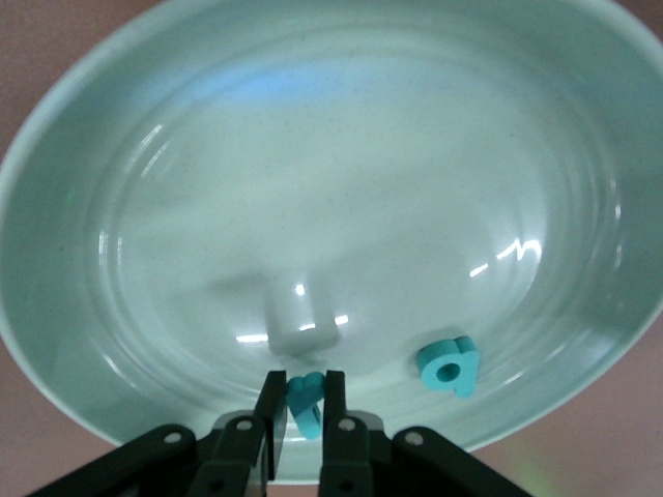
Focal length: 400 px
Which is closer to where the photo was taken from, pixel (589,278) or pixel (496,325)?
Pixel (589,278).

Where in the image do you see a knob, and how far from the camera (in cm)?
I can't see the knob here.

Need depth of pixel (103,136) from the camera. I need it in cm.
8.8 centimetres.

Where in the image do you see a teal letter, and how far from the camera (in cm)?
(305,398), 14.7 centimetres

